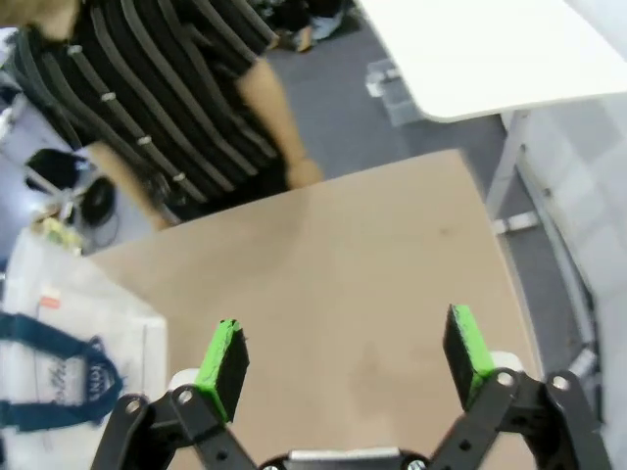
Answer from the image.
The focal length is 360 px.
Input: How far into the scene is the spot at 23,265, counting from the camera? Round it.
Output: Approximately 37 cm
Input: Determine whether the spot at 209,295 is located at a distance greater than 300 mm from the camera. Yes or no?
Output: Yes
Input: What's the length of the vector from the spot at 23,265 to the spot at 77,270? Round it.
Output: Approximately 10 cm
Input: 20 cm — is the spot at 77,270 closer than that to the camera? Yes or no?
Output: No
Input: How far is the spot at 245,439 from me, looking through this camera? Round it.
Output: Approximately 47 cm
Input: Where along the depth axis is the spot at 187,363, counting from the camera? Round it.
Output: Approximately 56 cm
